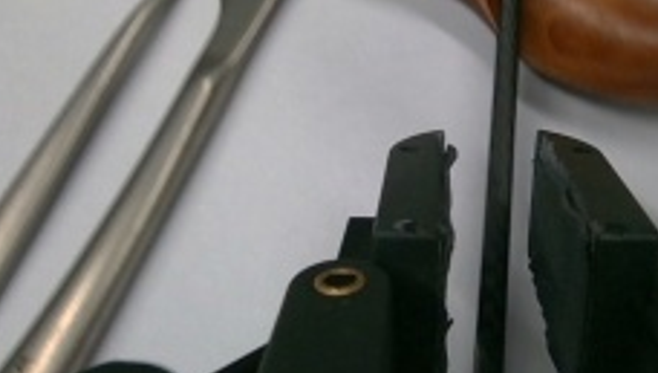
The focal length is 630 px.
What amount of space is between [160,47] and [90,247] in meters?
0.054

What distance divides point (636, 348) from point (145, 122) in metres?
0.125

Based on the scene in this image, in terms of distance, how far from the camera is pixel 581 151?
8.7 cm

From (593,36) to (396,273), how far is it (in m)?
0.085

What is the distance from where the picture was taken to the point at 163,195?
5.91 inches

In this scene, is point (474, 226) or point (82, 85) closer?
point (474, 226)

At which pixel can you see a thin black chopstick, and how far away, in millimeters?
(506,50), 134 millimeters

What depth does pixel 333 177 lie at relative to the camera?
0.141 meters

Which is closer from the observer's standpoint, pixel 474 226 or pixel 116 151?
pixel 474 226

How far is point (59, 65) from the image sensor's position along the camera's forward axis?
17.5 cm

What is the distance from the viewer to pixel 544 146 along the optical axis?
3.58 inches

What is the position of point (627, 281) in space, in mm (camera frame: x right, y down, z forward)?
(33, 11, 67)

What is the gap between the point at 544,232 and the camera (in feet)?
0.284

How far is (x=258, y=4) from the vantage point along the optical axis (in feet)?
0.535

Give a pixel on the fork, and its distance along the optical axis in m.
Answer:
[76, 122], 0.164 m

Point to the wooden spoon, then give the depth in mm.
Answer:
[621, 18], 126 mm

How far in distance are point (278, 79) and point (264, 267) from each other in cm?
4.7

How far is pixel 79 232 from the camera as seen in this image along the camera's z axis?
0.499 ft

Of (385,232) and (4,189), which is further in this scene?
(4,189)

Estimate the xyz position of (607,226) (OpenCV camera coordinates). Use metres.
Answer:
(0.032, 0.005, 0.068)
